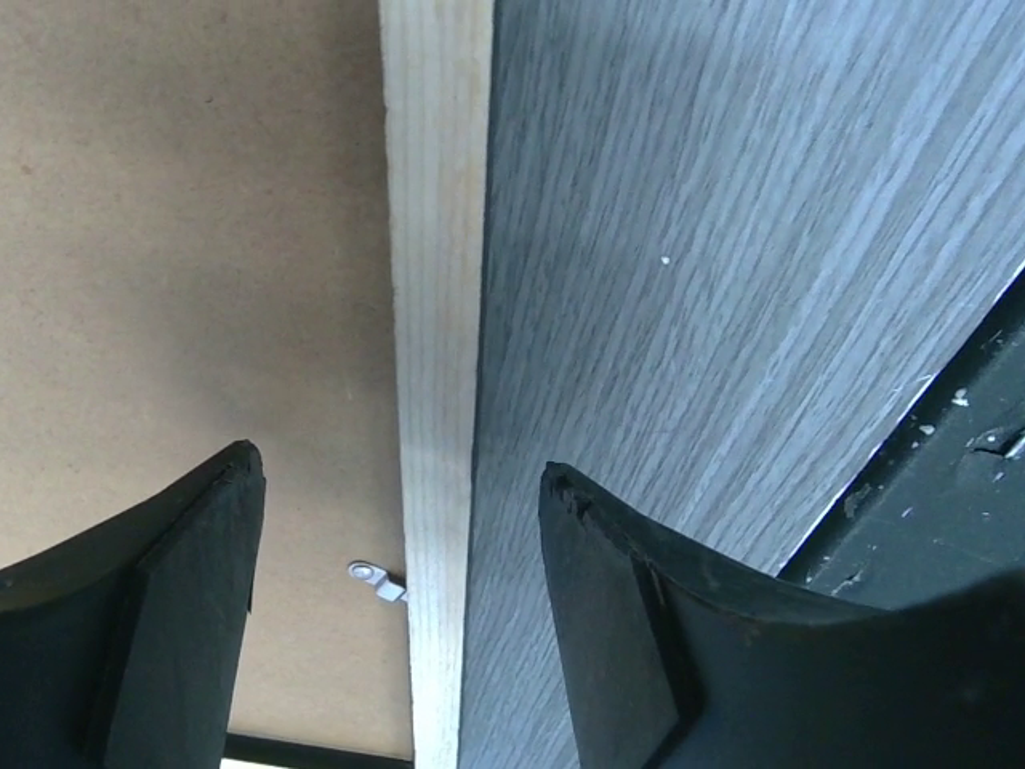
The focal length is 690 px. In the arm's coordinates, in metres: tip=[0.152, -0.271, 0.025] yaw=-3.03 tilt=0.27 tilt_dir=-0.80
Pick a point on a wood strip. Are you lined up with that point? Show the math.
Wood strip: at (438, 32)
Spot straight below the gripper: (401, 470)
Offset right in the picture ≈ 0.006 m
Offset up in the picture ≈ 0.087 m
Picture right, in the arm's axes = (cos(yaw), sin(yaw)) = (cos(-3.03), sin(-3.03)) = (-0.994, -0.111)
Picture up, in the arm's axes = (-sin(yaw), cos(yaw)) = (0.111, -0.994)
Move = offset right × picture right + offset up × picture up = 0.006 × (-0.994, -0.111) + 0.087 × (0.111, -0.994) = (0.004, -0.087) m
Target = tip + move = (0.152, -0.271) + (0.004, -0.087) = (0.156, -0.358) m
Length of the move = √(0.004² + (-0.087)²) = 0.087 m
Lined up (within 0.02 m)? 0.087 ≥ 0.02, so no
